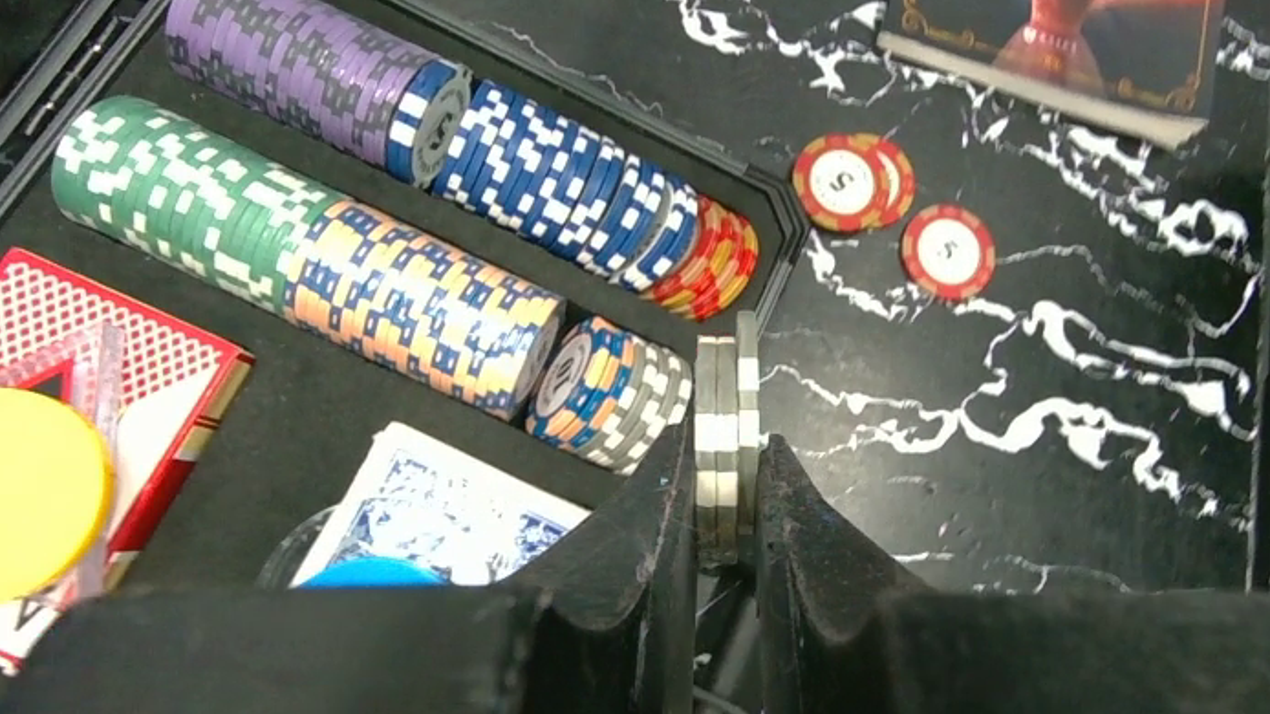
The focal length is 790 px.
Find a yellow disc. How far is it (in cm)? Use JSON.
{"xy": [44, 465], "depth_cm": 18.2}
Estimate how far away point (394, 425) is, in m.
0.215
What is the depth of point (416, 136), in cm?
22.6
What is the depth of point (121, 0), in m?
0.229
